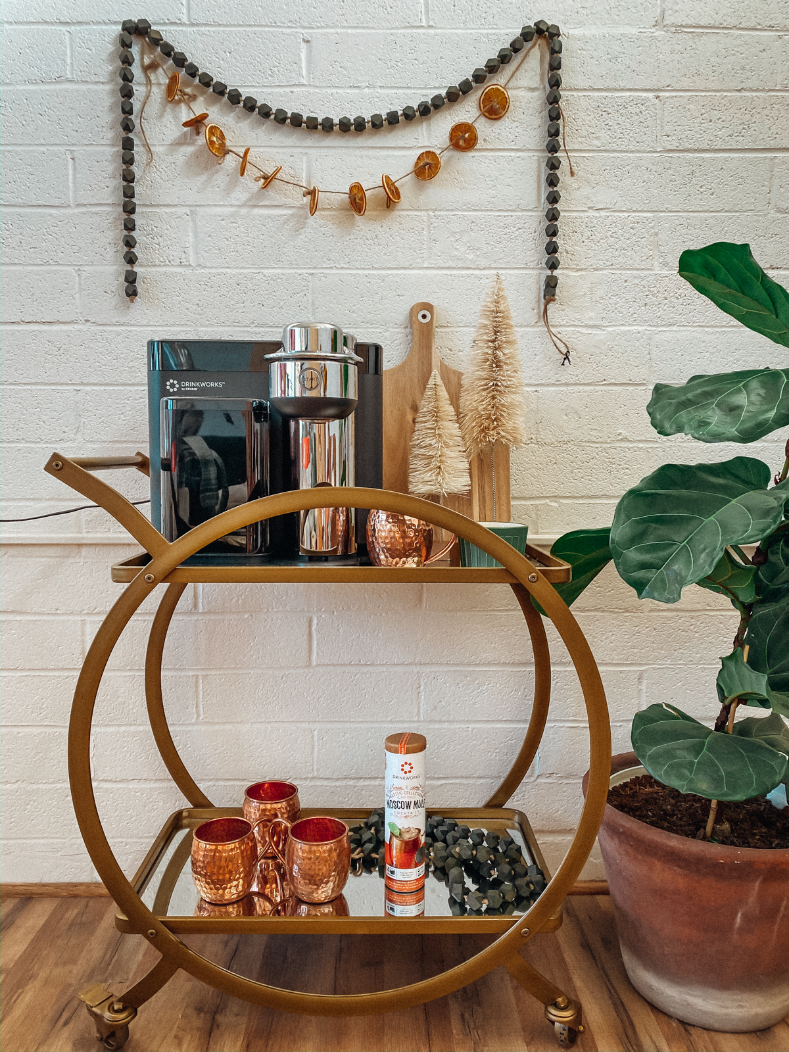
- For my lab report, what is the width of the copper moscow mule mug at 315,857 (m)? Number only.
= 0.11
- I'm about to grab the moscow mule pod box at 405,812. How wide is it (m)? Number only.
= 0.05
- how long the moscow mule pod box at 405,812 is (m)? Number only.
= 0.22
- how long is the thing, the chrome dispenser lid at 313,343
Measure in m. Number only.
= 0.11
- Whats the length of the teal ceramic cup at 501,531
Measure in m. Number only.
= 0.10
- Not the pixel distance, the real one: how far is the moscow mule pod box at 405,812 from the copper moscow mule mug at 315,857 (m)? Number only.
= 0.13
